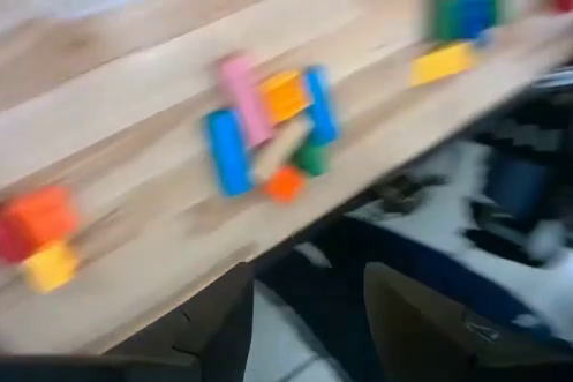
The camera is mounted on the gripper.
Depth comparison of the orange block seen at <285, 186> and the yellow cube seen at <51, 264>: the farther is the orange block.
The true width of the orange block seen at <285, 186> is 0.036 meters.
